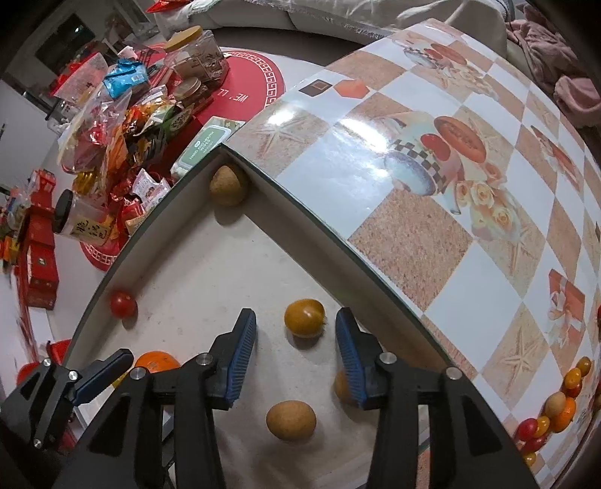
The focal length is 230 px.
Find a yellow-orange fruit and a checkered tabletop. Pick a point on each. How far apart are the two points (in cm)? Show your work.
Yellow-orange fruit: at (304, 318), depth ~ 11.2 cm
Checkered tabletop: at (413, 233), depth ~ 13.1 cm
Offset across the image ~ 8.3 cm
Depth offset = 13.1 - 11.2 = 1.9 cm
Straight-line distance = sqrt(offset across the image**2 + depth offset**2) = sqrt(8.3**2 + 1.9**2) = 8.5 cm
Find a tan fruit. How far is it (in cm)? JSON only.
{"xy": [291, 419], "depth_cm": 9.7}
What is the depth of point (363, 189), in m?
0.142
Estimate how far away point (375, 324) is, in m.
0.122
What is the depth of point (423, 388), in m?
0.063
